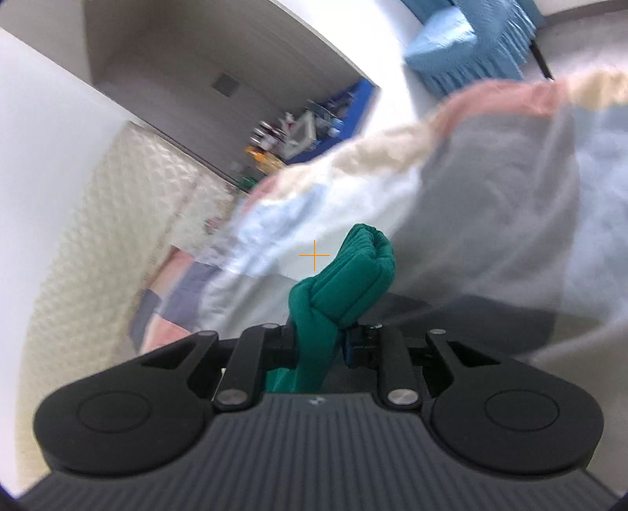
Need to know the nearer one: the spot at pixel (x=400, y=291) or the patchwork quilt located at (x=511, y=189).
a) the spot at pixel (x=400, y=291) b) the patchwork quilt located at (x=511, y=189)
b
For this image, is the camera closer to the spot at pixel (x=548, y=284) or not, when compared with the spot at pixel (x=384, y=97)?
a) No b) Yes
b
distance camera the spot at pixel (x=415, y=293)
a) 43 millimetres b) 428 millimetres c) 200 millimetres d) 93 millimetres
c
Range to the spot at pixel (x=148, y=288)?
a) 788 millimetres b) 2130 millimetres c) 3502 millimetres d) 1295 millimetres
a
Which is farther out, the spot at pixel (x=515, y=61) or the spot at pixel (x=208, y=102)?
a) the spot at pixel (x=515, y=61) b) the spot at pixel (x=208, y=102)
b
